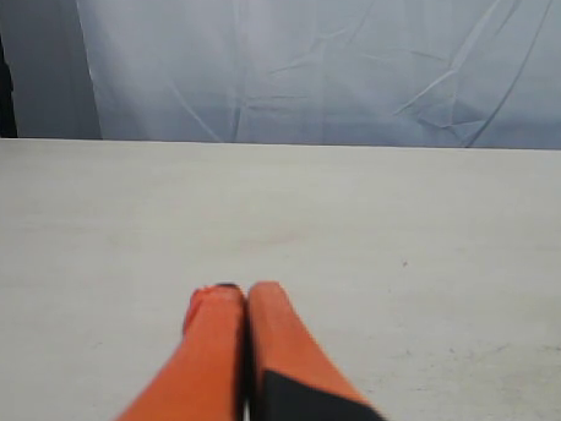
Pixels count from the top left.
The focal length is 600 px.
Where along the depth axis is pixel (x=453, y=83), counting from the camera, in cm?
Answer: It's 72.5cm away.
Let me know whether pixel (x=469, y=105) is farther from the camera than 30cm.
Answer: Yes.
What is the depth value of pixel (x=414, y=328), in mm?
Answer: Roughly 426mm from the viewpoint.
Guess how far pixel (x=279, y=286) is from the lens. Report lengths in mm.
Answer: 459mm, roughly.
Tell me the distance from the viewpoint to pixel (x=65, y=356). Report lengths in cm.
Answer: I'd estimate 39.4cm.
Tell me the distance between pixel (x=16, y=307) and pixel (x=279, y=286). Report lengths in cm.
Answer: I get 19.3cm.
